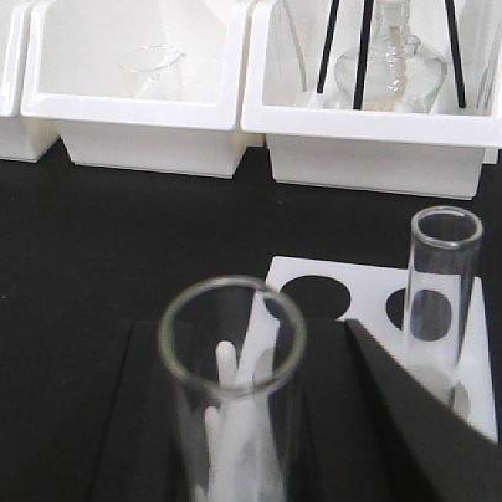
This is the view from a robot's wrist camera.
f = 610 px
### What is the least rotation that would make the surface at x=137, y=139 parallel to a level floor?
around 79°

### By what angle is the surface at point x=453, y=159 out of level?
around 78°

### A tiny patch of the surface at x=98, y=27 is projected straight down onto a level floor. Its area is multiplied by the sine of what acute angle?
around 6°

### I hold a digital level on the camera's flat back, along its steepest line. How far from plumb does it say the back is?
around 40°

